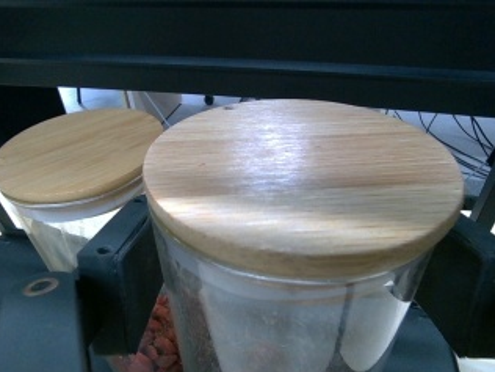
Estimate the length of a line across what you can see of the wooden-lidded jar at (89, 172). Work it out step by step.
Real size ≈ 6.4 cm
Edges: (20, 217), (161, 127)
Size in the image = √((161 − 20)² + (217 − 127)²) = 167 px
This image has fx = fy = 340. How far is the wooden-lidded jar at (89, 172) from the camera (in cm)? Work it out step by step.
Depth = focal length × real size / size in the image = 340 × 6.4 / 167 = 13.0 cm
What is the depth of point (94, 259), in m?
0.065
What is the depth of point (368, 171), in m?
0.065
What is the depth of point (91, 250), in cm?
6.7
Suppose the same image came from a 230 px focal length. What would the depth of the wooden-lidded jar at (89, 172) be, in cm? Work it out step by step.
Depth = focal length × real size / size in the image = 230 × 6.4 / 167 = 8.8 cm
